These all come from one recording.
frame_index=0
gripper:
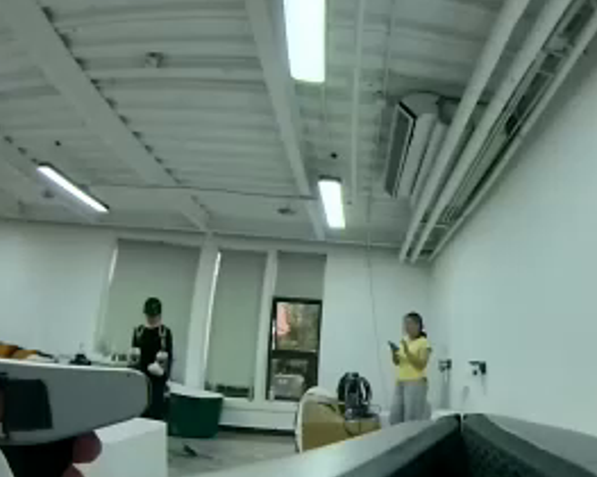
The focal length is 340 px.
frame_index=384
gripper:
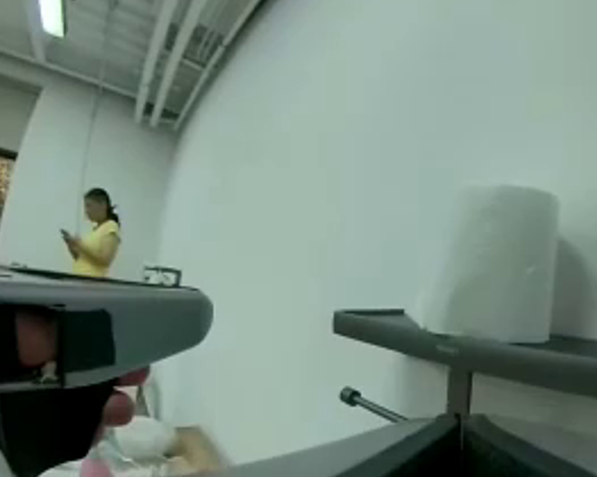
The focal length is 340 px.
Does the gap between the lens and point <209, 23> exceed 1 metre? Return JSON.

{"answer": true}

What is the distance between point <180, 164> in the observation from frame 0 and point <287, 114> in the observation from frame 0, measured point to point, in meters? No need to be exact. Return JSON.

{"answer_m": 2.3}

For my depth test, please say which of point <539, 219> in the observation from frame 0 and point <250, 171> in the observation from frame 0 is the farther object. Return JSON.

{"answer": "point <250, 171> in the observation from frame 0"}

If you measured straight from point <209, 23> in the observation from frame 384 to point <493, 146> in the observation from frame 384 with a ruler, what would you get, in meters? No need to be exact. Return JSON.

{"answer_m": 2.6}

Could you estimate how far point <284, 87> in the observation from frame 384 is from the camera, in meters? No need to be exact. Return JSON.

{"answer_m": 1.1}

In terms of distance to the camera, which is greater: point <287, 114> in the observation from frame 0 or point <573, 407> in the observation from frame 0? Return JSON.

{"answer": "point <287, 114> in the observation from frame 0"}

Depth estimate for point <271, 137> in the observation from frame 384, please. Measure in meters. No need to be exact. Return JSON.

{"answer_m": 1.0}

